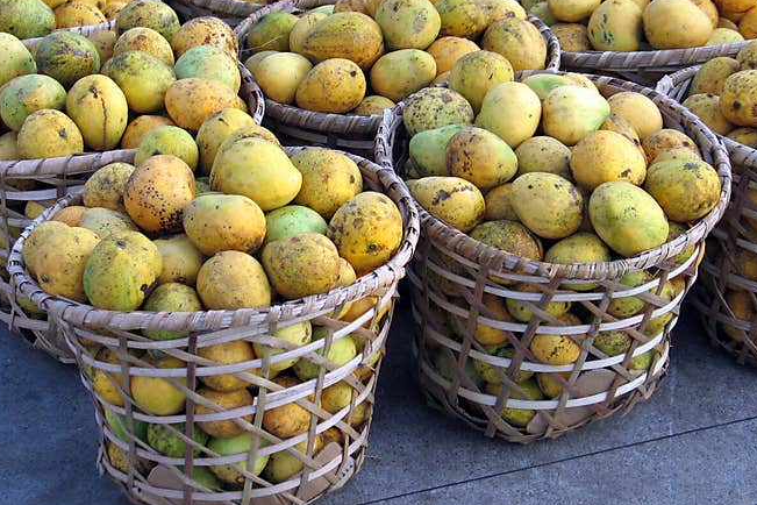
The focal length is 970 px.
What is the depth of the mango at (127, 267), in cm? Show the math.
Endpoints: (83, 269), (162, 269)
Real span ≈ 14.3 cm
Apparent span = 162 − 83 = 79 px
Depth = focal length × real span / apparent span = 970 × 14.3 / 79 = 175.6 cm
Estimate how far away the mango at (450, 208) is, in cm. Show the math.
Endpoints: (409, 181), (479, 223)
Real span ≈ 18.1 cm
Apparent span = √((479 − 409)² + (223 − 181)²) = 82 px
Depth = focal length × real span / apparent span = 970 × 18.1 / 82 = 214.1 cm
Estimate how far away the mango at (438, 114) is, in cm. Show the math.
Endpoints: (403, 120), (471, 107)
Real span ≈ 17.3 cm
Apparent span = √((471 − 403)² + (120 − 107)²) = 69 px
Depth = focal length × real span / apparent span = 970 × 17.3 / 69 = 243.2 cm
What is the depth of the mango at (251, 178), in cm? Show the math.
Endpoints: (216, 154), (300, 189)
Real span ≈ 18.5 cm
Apparent span = √((300 − 216)² + (189 − 154)²) = 91 px
Depth = focal length × real span / apparent span = 970 × 18.5 / 91 = 197.2 cm
